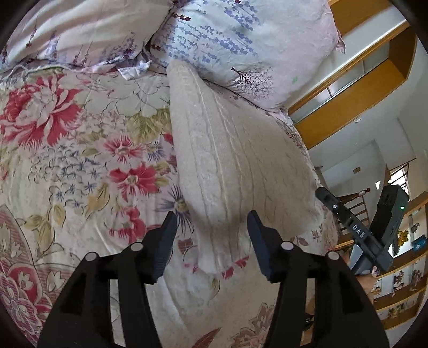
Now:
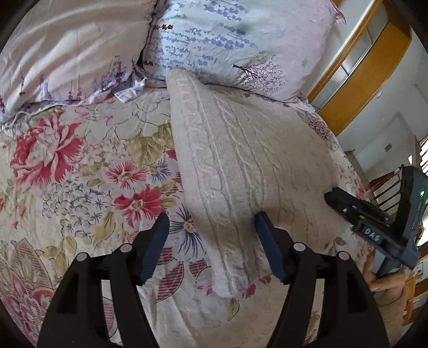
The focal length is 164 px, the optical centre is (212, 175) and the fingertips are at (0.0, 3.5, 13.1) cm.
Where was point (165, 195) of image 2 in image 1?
[159, 174]
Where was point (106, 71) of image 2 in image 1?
[118, 44]
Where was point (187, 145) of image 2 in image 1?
[187, 132]
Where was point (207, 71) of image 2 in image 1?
[207, 68]
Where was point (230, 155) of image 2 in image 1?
[225, 145]
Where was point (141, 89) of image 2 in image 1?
[145, 71]
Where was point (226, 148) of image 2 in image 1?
[222, 139]
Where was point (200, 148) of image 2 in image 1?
[199, 136]
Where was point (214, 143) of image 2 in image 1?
[211, 133]
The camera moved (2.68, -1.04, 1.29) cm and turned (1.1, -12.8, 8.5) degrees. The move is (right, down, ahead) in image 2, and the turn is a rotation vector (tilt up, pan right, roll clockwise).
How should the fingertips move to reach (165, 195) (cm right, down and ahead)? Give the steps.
Match in image 1: (159, 174)
Lens distortion: small
Corrected for the turn = (159, 174) rotated by (-1.1, 12.8, -8.5) degrees = (198, 182)
Disparity in x = 198 - 165 = 33 px
Pixels from centre = 198 - 212 = -14 px
Depth = (focal length * move right - pixels from centre * move ahead) / disparity = (164 * 2.68 - (-14) * 1.29) / 33 = (439.52 - (-18.06)) / 33 = 457.58 / 33 = 13.9 cm
Right of the camera = (x - centre x) * depth / focal length = (165 - 212) * 13.9 / 164 = -4.0 cm
Down from the camera = (y - centre y) * depth / focal length = (195 - 175) * 13.9 / 164 = 1.7 cm
Offset = (right, down, depth) - fingertips = (-4.0, 1.7, 13.9) - (0.0, 3.5, 13.1) = (-4.0, -1.8, 0.8) cm
Would closing now pinch that exact spot? maybe
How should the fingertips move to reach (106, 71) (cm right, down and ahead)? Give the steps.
Match in image 1: (118, 44)
Lens distortion: too large to triangulate
Estimated depth ~ 14.5 cm
Right of the camera ~ -13.7 cm
Down from the camera ~ -13.3 cm
Offset = (right, down, depth) - fingertips = (-13.7, -13.3, 14.5) - (0.0, 3.5, 13.1) = (-13.7, -16.8, 1.4) cm
Would closing now pinch that exact spot? no
